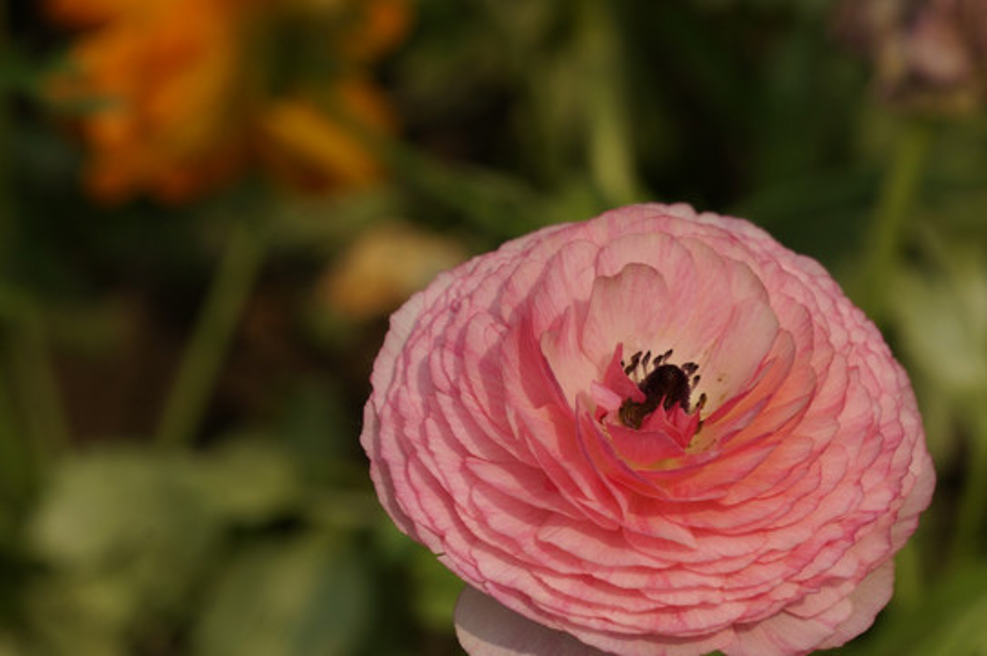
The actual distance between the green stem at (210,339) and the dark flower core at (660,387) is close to 24 centimeters.
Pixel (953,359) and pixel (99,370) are 22 centimeters apart.
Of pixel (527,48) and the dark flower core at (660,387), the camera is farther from pixel (527,48).
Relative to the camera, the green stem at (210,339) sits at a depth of 50 centimeters.
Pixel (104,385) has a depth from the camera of 53 centimeters.
